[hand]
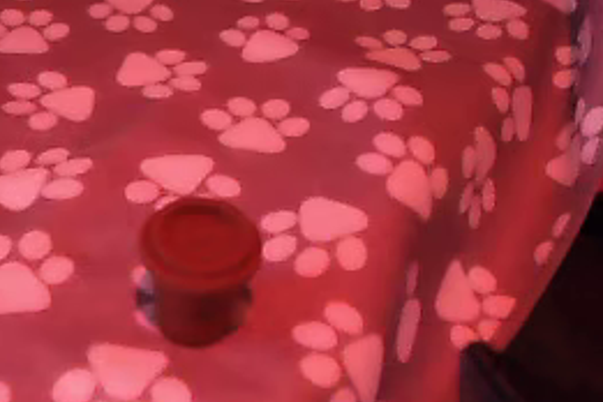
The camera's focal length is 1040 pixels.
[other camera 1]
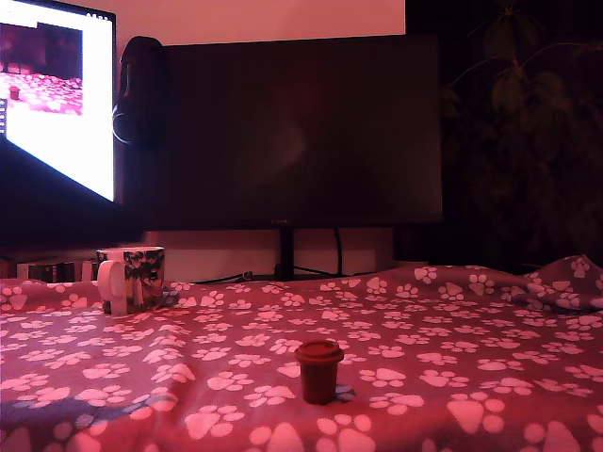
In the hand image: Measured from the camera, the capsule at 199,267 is 0.249 m away.
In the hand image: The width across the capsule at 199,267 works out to 0.025 m.
